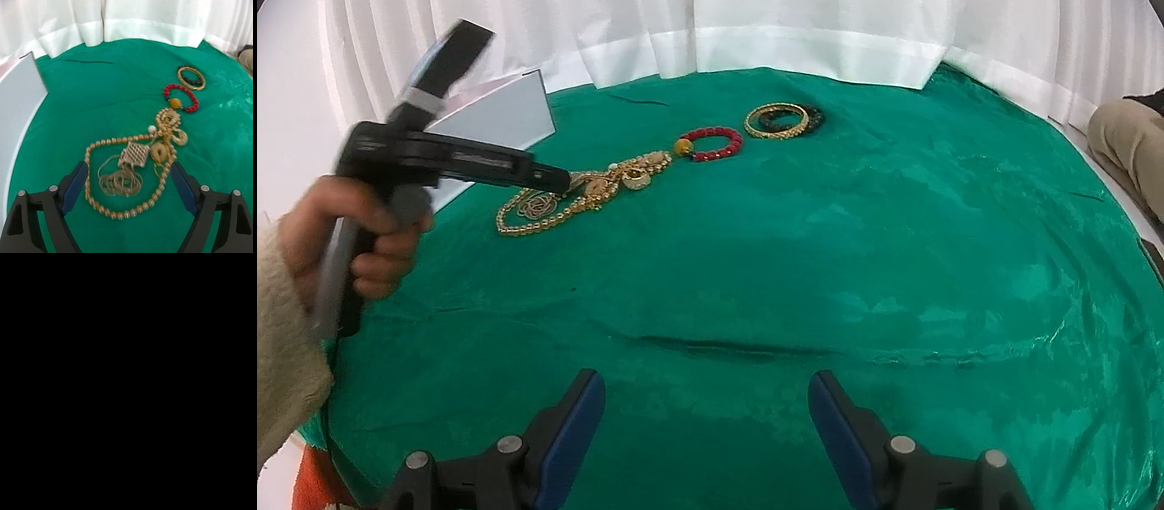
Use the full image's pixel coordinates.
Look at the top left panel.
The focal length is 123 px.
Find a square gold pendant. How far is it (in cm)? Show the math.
Pixel: (135, 154)
Opposite edges: (121, 153), (147, 157)
Size in pixels = √((147 − 121)² + (157 − 153)²) = 26 px
Physical size ≈ 3.0 cm
Depth = focal length × physical size / size in pixels = 123 × 3.0 / 26 = 14.2 cm
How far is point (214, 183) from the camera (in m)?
0.123
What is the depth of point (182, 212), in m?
0.108
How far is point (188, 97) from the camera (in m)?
0.206
